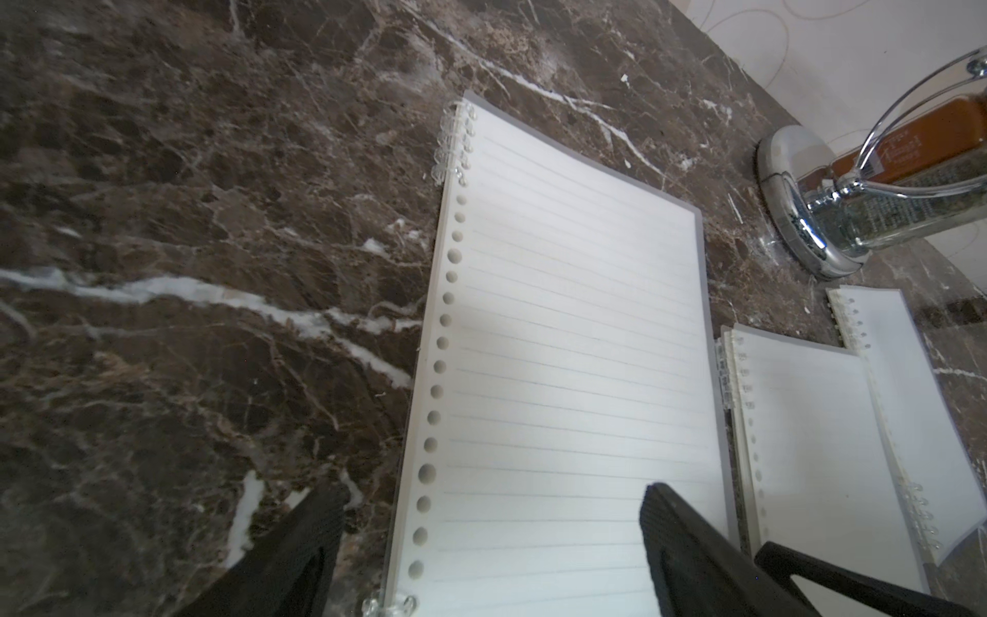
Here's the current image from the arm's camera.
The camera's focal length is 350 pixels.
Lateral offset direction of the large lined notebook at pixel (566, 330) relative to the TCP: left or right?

right

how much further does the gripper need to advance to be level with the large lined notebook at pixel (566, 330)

Looks like 96 mm.

